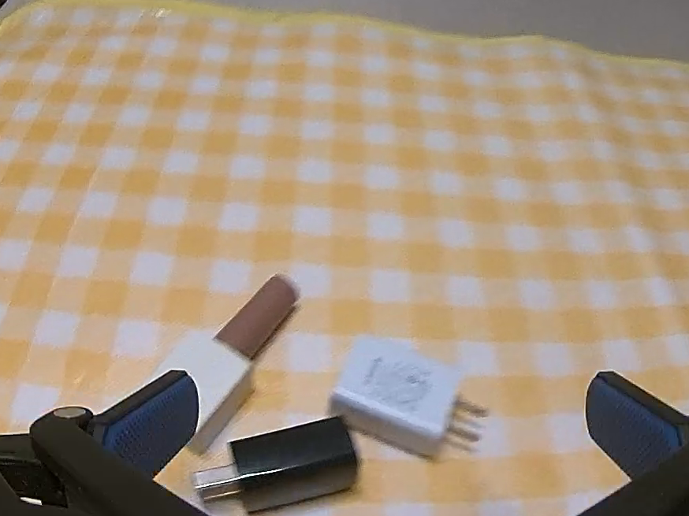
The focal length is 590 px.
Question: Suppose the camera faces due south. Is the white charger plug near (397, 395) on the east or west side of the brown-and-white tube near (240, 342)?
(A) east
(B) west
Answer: B

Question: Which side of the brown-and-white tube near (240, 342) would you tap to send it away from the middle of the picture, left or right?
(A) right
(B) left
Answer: A

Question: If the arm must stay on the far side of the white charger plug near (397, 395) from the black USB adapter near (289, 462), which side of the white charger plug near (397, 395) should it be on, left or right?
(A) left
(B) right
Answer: B

